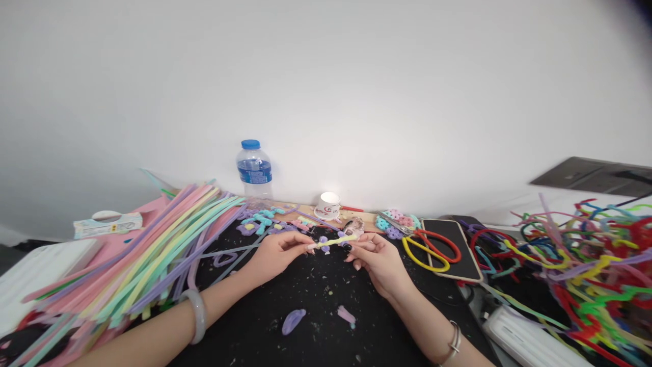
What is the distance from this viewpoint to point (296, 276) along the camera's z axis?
0.932ft

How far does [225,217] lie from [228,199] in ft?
0.20

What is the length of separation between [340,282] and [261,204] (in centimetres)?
29.9

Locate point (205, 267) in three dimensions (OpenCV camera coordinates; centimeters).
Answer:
(-21.0, 19.4, 28.0)

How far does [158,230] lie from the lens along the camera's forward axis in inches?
11.02

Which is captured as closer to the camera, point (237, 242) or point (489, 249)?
point (237, 242)

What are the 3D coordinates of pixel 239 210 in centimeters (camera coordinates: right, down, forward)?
(-21.6, 8.7, 40.0)

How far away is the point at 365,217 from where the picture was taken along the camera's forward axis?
1.460 ft

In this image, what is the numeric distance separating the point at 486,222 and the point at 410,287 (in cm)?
37.7

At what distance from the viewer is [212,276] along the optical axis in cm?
26.9

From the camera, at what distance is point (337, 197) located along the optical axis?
1.306 ft

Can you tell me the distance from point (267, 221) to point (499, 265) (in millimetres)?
505

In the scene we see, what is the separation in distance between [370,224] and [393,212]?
8.6 cm

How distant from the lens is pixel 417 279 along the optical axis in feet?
1.01

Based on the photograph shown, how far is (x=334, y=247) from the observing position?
0.34 meters

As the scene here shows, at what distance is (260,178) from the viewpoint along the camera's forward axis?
1.091 feet

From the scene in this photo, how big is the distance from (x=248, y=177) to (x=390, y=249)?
12.58 inches

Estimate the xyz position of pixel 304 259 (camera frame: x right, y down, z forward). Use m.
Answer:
(-0.041, 0.195, 0.313)

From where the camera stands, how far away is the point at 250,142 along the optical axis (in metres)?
0.29
